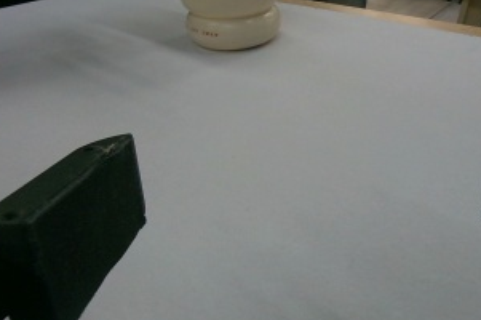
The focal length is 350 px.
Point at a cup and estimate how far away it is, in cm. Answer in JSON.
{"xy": [230, 8], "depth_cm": 33.2}
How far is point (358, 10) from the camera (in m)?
0.534
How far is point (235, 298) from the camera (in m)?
0.147
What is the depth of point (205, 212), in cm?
18.7
